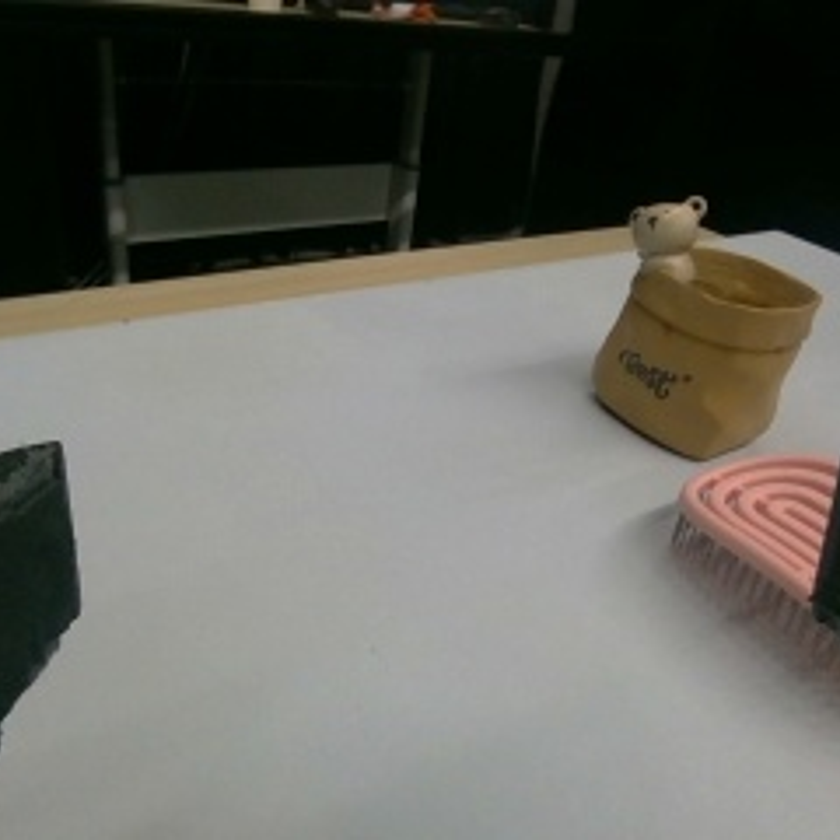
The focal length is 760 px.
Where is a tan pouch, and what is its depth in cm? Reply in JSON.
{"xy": [705, 341], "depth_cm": 32.3}
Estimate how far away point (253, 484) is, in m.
0.305
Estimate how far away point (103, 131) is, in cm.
151.8
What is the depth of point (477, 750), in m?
0.213
